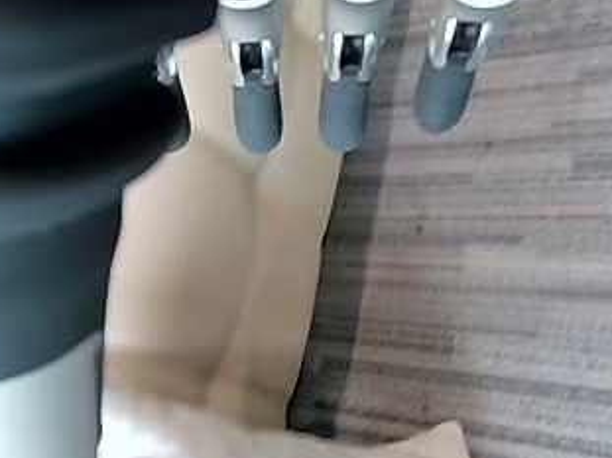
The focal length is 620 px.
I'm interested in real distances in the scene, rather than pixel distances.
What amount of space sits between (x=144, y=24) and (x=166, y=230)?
0.40m

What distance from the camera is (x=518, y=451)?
0.60 m

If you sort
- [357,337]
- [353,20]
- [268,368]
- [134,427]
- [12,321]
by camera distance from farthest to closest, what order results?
[357,337]
[268,368]
[134,427]
[353,20]
[12,321]

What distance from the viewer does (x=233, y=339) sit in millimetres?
516

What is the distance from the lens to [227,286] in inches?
20.07

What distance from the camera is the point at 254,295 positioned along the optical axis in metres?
0.56

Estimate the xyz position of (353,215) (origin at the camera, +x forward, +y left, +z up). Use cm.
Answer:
(75.4, -5.6, 1.5)

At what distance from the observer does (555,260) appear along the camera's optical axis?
0.65 metres

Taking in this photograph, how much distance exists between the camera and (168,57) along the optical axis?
72mm

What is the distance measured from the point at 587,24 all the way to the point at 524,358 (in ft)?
1.21

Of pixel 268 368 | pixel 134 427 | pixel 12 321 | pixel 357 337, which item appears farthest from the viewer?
pixel 357 337

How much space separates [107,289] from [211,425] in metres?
0.31

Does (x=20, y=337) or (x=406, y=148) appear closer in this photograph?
(x=20, y=337)

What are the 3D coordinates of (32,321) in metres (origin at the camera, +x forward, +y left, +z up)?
(0.064, 0.029, -0.010)

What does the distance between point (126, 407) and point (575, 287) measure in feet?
1.52

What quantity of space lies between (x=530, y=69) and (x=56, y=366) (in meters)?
0.74

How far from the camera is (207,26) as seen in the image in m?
0.07

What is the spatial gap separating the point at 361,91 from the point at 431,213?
21.71 inches

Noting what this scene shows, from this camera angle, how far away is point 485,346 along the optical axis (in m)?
0.64

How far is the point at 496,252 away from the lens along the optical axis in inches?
26.51

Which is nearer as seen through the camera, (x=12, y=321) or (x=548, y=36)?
(x=12, y=321)

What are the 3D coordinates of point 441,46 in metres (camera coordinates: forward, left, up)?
(0.158, -0.032, 0.044)

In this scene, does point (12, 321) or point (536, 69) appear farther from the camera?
point (536, 69)
